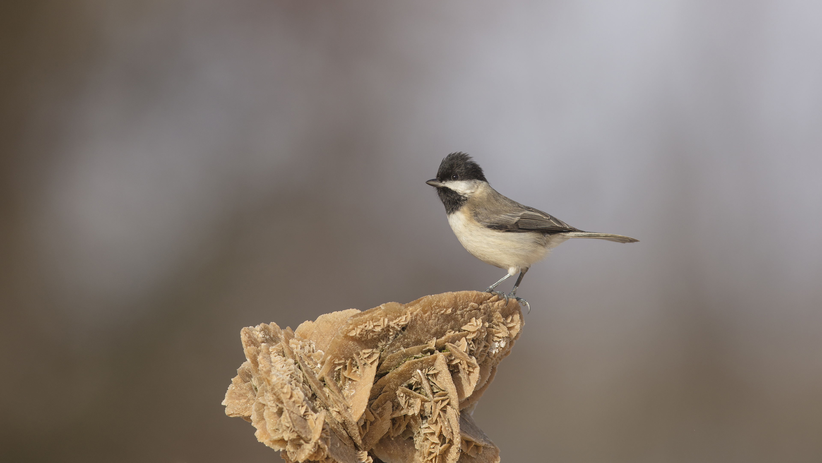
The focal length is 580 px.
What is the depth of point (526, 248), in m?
0.342
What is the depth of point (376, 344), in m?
0.257
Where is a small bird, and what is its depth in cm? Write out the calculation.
Position in the image: (499, 221)
Edge pixels: (431, 179), (635, 241)
Size in pixels = sqrt((635 - 431)^2 + (241 - 179)^2) = 213 px
Real size: about 12.7 cm
Distance from the camera = focal length * real size / size in pixels = 580 * 12.7 / 213 = 34.6 cm
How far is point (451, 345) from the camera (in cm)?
25.9
